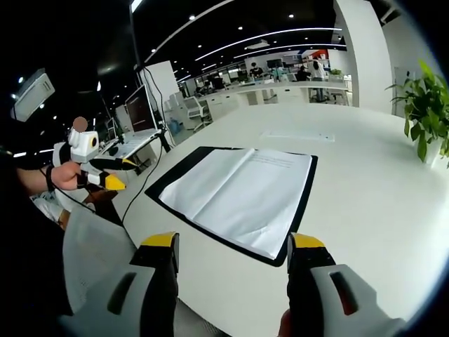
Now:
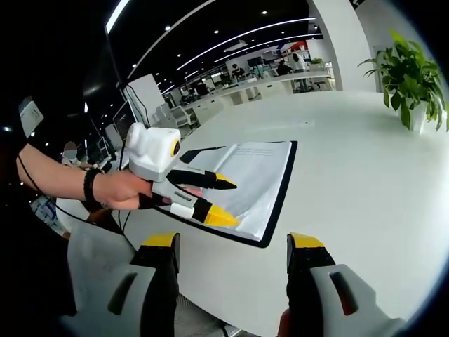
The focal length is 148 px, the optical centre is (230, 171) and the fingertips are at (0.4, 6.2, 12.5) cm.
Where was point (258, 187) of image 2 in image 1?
[276, 201]
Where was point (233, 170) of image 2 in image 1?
[250, 178]
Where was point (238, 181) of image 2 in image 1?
[255, 191]
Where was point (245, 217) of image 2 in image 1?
[262, 234]
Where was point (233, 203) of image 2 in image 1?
[249, 216]
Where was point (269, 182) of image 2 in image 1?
[287, 199]
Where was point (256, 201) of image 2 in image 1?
[274, 218]
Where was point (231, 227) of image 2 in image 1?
[246, 242]
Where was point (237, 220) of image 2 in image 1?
[253, 235]
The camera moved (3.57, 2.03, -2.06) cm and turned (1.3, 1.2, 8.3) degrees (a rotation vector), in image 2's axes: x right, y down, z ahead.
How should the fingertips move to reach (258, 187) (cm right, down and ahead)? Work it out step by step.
Same point in image 1: (276, 201)
Lens distortion: too large to triangulate
Depth by eye ≈ 30.2 cm
Right of the camera = (x - centre x) · depth / focal length = (258 - 230) · 30.2 / 148 = 5.7 cm
Down from the camera = (y - centre y) · depth / focal length = (187 - 171) · 30.2 / 148 = 3.3 cm
From the fingertips = (right, down, depth) - fingertips = (5.7, 3.3, 30.2) - (0.4, 6.2, 12.5) = (5.3, -2.9, 17.7) cm
Is that point where the fingertips would close? no
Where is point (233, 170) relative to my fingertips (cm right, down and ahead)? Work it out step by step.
Same point in image 1: (250, 178)
Lens distortion: small
Corrected for the turn = (250, 178) rotated by (-1.3, -1.2, -8.3) degrees = (248, 179)
Shift in x = 248 - 233 = 15 px
Pixels from centre = 248 - 230 = 18 px
Depth = (focal length · move right - pixels from centre · move ahead) / shift = (148 · 3.57 - 18 · (-2.06)) / 15 = (528.36 - (-37.08)) / 15 = 565.44 / 15 = 37.7 cm
Right of the camera ≈ 0.7 cm
Down from the camera ≈ -0.4 cm
From the fingertips = (right, down, depth) - fingertips = (0.7, -0.4, 37.7) - (0.4, 6.2, 12.5) = (0.3, -6.6, 25.2) cm
Is that point where the fingertips would close? no
